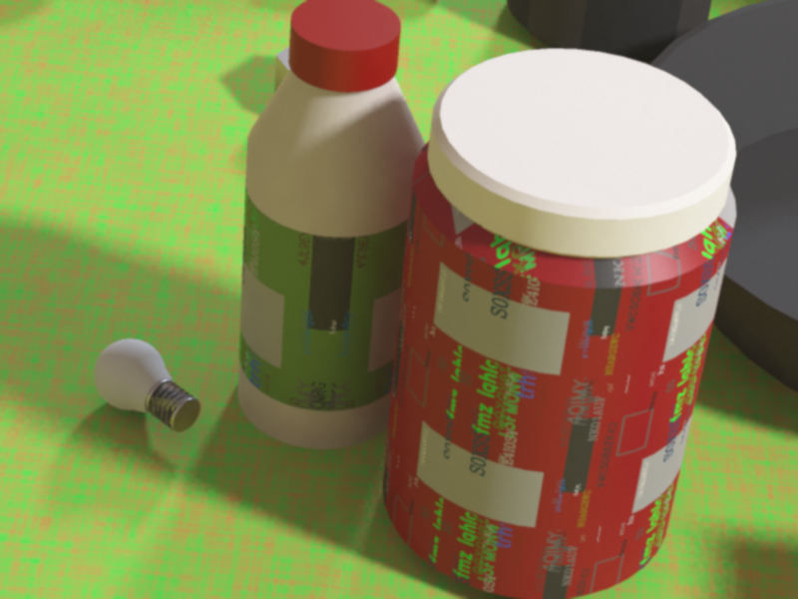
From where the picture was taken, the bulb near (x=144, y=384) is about 596 millimeters away.
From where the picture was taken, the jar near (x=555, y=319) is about 494 millimeters away.
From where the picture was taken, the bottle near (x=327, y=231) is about 555 millimeters away.
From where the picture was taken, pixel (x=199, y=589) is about 555 millimeters away.
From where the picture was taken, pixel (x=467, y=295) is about 502 millimeters away.
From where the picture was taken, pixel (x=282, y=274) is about 568 millimeters away.
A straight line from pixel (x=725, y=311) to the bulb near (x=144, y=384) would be 186 millimeters long.
